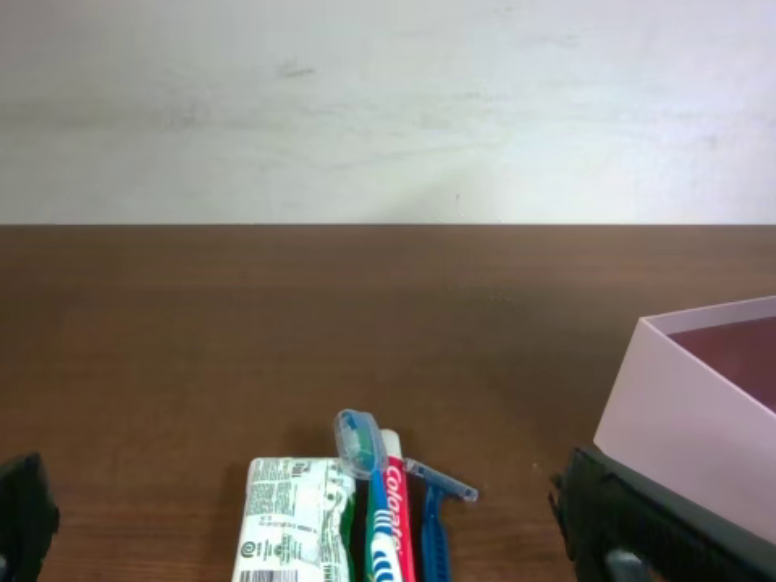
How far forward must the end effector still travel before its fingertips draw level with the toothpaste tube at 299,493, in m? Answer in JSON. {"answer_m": 0.119}
